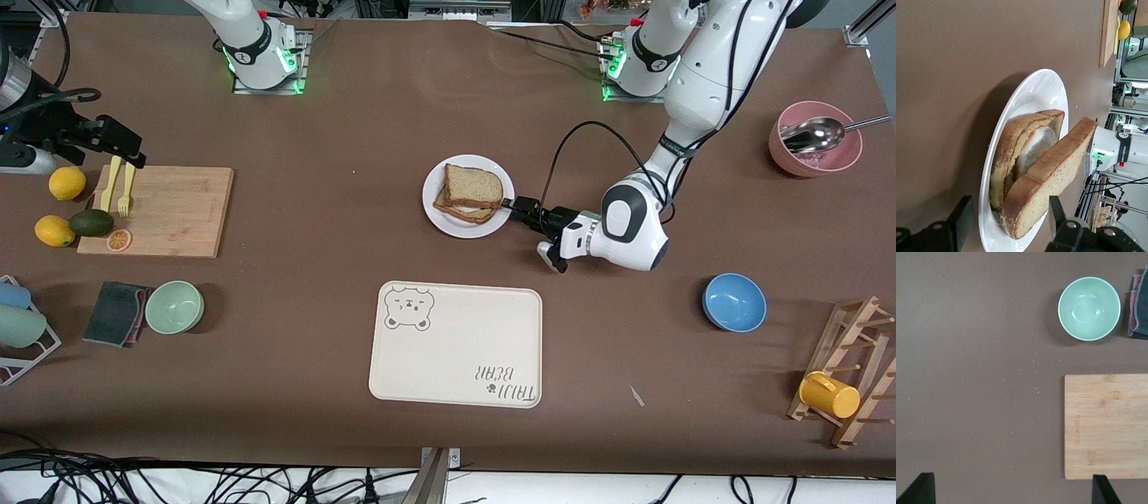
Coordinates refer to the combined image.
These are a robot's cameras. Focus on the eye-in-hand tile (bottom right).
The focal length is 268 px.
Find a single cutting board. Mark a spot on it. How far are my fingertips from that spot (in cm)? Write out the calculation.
Where the fingertips would meet: at (1016, 481), depth ≈ 16.4 cm
Single cutting board: at (1122, 424), depth ≈ 58.2 cm
Forward = object depth - fingertip depth = 58.2 - 16.4 = 41.8 cm
Right of the fingertips ≈ 20.3 cm
Down from the fingertips ≈ 2.9 cm
Total distance = √(forward² + right² + down²) = √(41.8² + 20.3² + 2.9²) = 46.6 cm
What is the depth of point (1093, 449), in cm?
59.1
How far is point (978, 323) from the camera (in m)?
0.571
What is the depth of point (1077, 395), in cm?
57.4
